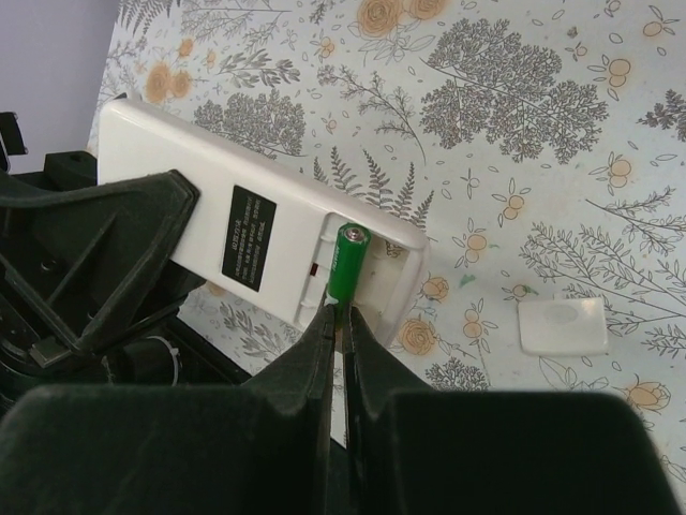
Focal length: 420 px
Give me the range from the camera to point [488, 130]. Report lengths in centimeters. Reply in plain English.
Point [488, 130] is at a depth of 28.7 cm.
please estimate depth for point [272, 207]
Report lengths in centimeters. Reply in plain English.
The depth of point [272, 207] is 13.7 cm.
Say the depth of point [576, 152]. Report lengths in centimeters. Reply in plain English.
Point [576, 152] lies at roughly 26.0 cm from the camera.
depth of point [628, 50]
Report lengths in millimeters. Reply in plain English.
From the viewpoint of this photo, point [628, 50] is 246 mm away.
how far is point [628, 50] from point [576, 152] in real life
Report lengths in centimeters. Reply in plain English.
The straight-line distance between point [576, 152] and point [628, 50] is 6.3 cm.
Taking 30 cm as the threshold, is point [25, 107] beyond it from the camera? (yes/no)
yes
